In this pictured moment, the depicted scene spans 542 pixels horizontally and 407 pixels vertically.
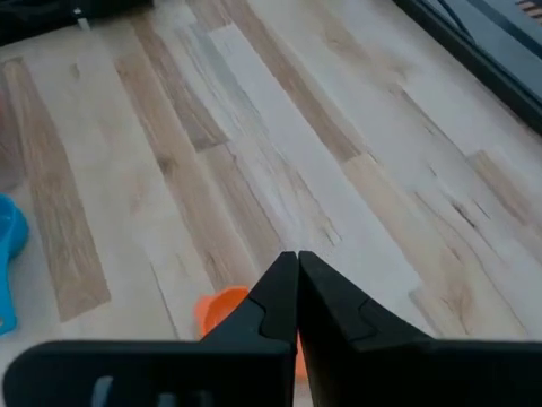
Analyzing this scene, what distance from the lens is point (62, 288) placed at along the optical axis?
33.2 centimetres

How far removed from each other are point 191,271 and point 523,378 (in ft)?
1.071

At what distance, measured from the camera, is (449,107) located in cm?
44.0

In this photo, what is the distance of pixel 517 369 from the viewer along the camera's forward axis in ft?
0.112

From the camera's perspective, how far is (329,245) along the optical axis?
1.166ft

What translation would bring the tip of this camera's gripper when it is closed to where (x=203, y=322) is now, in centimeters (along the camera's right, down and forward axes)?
(-6.2, 7.7, 18.1)

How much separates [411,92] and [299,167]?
0.181m

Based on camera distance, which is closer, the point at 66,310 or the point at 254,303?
the point at 254,303

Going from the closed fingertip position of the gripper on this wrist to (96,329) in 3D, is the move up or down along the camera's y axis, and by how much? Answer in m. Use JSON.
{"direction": "down", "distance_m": 0.092}

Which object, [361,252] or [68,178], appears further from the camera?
[68,178]

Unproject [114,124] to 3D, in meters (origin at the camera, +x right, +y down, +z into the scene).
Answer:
(-0.185, -0.093, 0.425)

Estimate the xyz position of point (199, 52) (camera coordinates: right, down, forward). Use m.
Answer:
(-0.096, -0.202, 0.484)

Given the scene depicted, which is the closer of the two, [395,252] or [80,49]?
[395,252]

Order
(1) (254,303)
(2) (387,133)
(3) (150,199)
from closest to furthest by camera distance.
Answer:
(1) (254,303) < (3) (150,199) < (2) (387,133)

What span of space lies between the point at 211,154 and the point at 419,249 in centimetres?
23.8

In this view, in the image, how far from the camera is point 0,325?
0.298 m

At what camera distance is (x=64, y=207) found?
0.373 meters

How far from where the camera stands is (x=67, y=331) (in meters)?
0.314

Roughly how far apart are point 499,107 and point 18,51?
62.8cm

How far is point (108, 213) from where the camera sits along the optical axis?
37.0 cm

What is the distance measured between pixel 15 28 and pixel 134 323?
450 mm

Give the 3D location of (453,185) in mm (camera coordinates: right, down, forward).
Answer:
(193, -18, 388)

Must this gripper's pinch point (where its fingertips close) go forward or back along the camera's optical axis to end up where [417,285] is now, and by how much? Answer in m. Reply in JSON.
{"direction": "forward", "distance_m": 0.228}

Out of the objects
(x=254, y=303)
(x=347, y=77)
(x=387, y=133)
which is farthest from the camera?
(x=347, y=77)

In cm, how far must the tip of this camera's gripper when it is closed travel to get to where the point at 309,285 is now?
2.5

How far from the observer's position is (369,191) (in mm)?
384

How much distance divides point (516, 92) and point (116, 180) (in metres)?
0.469
